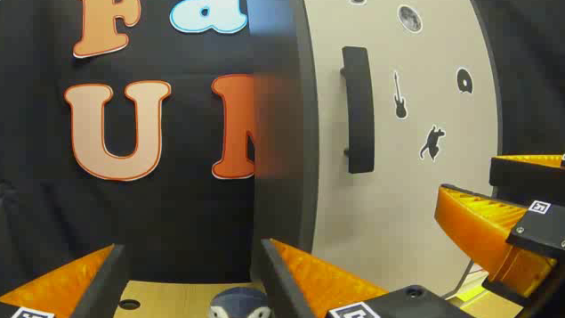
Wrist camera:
1. Is point <140, 89> further back in the scene than point <395, 142>? Answer yes or no.
Yes.
2. Which is closer: point <394, 80>, point <36, 36>?
Point <394, 80>.
3. Need depth of point <100, 44> from the camera.
Approximately 61.6 cm.
4. What's the z-distance of point <365, 162> from the camera?
Approximately 26.9 cm.
5. How much distance separates the camera from point <332, 171>?
Approximately 31.6 cm.
